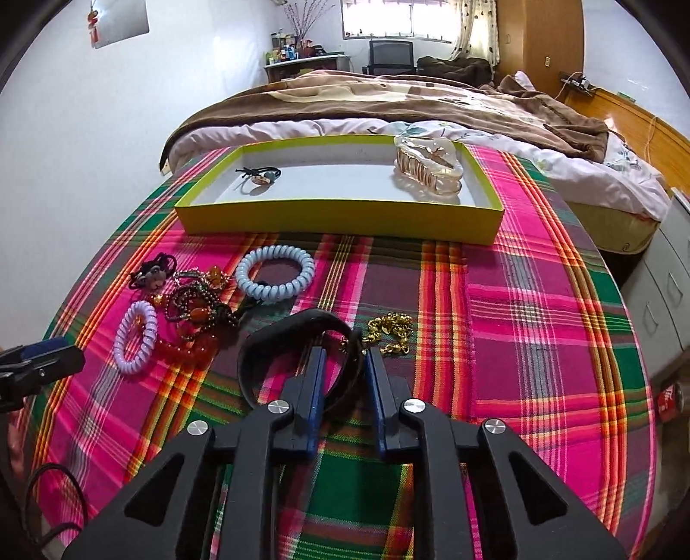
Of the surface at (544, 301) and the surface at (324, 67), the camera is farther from the surface at (324, 67).
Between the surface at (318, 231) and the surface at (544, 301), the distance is 175 millimetres.
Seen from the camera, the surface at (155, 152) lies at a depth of 1100 millimetres.
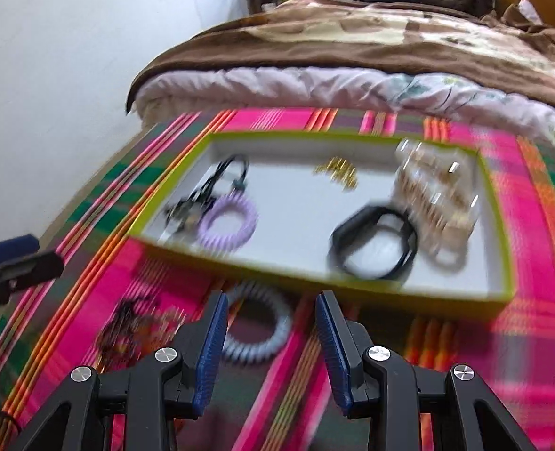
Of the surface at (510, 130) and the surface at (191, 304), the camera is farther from the surface at (510, 130).
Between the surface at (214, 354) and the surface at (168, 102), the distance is 794 millimetres.
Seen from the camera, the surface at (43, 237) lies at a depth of 1029 millimetres.
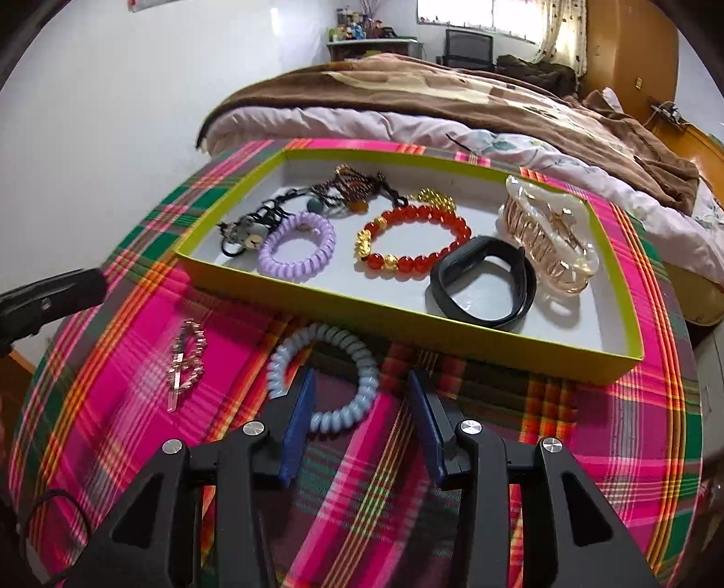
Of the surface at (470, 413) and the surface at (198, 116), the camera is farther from the surface at (198, 116).
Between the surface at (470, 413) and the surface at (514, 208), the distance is 133 millimetres.
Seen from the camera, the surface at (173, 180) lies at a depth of 1098 millimetres.
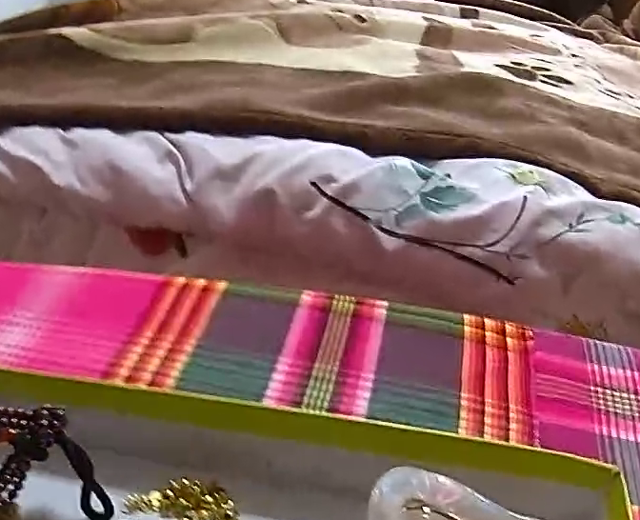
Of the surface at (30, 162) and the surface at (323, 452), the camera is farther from the surface at (30, 162).
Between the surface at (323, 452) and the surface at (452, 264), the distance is 342 millimetres.
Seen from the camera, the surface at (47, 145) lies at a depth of 554 millimetres.
